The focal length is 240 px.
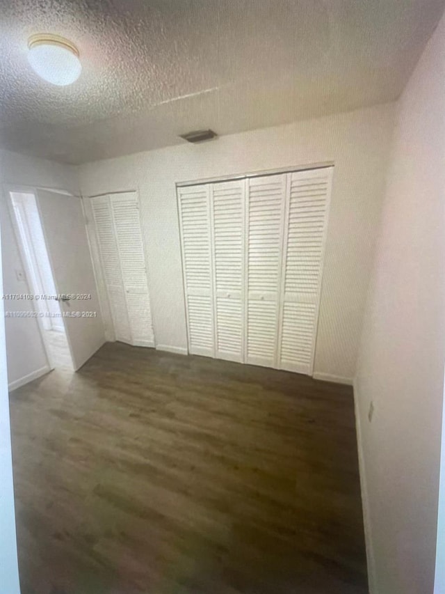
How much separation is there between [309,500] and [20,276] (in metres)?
3.13

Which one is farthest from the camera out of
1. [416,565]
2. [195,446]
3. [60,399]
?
[60,399]

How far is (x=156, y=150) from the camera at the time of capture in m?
2.45

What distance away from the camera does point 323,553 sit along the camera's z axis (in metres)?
1.16

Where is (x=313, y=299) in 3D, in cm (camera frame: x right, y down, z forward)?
(86, 2, 225)

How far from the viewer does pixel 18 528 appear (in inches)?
52.1

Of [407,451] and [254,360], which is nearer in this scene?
[407,451]

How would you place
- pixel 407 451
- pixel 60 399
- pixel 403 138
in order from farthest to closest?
pixel 60 399
pixel 403 138
pixel 407 451

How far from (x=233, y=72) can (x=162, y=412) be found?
8.00 feet

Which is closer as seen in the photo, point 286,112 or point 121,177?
point 286,112

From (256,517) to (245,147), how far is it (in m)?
2.66

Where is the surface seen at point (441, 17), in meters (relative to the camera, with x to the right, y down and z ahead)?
(0.86, -1.10, 0.94)

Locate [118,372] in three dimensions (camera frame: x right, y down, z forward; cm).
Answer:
(-119, 86, 272)

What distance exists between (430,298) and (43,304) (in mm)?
3578

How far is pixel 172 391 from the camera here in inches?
93.1

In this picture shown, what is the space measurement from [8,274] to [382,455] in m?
3.31

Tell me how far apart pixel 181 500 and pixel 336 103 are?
8.97 ft

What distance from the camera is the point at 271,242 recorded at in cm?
227

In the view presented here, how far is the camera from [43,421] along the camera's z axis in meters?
2.06

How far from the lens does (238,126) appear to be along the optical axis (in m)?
1.97

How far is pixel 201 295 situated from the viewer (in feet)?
8.98

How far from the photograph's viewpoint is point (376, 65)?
4.12ft

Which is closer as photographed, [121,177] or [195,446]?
[195,446]
